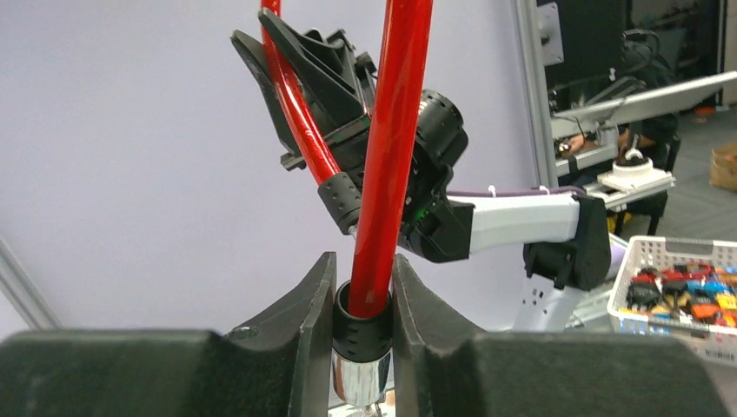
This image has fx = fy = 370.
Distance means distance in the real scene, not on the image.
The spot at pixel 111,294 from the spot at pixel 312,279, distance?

811 mm

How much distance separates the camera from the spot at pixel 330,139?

251 mm

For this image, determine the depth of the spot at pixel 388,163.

103 mm

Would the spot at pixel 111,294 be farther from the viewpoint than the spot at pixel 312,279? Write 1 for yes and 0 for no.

1

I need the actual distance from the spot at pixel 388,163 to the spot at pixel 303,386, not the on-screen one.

60 mm

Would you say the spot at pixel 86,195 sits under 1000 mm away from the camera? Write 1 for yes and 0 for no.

1

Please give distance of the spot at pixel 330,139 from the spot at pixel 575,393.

234 mm

